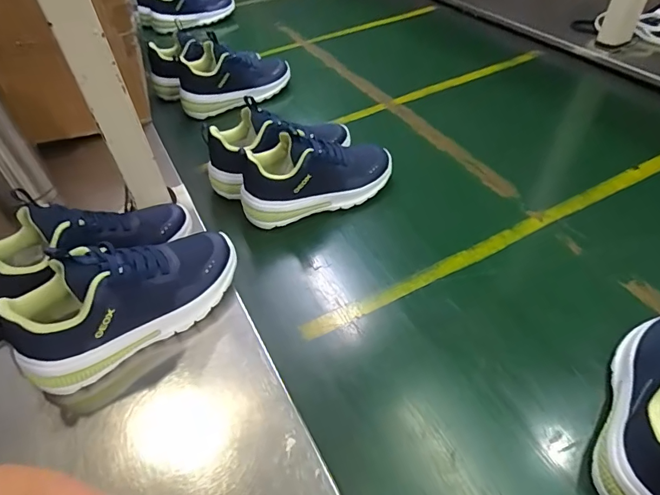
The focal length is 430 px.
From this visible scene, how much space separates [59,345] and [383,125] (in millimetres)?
575

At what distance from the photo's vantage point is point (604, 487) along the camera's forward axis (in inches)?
13.24

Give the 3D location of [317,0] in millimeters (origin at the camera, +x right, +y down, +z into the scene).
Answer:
(-36, -684, 1194)

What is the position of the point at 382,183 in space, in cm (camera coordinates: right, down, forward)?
(7.1, -8.7, 58.6)

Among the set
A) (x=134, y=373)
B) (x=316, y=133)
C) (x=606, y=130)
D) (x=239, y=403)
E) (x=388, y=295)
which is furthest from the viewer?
(x=606, y=130)

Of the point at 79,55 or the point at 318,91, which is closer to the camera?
the point at 79,55

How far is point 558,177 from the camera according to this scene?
0.961m

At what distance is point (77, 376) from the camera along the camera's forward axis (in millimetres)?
369

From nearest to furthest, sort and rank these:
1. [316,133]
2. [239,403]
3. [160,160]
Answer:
1. [239,403]
2. [316,133]
3. [160,160]

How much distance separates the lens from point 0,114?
0.498 metres

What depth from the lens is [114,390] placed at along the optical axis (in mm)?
403

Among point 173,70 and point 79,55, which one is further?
point 173,70

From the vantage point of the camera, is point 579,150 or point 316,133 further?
point 579,150

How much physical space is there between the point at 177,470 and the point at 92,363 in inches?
4.72

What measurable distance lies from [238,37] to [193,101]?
0.467 m

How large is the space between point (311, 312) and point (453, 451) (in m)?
0.194

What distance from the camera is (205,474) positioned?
336 mm

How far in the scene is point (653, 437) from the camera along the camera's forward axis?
0.302m

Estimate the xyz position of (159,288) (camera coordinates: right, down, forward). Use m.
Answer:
(-0.157, 0.037, 0.393)

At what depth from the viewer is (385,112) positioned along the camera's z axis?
0.744 meters

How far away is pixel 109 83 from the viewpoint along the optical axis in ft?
1.372

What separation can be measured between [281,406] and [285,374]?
66mm

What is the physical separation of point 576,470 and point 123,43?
0.744m
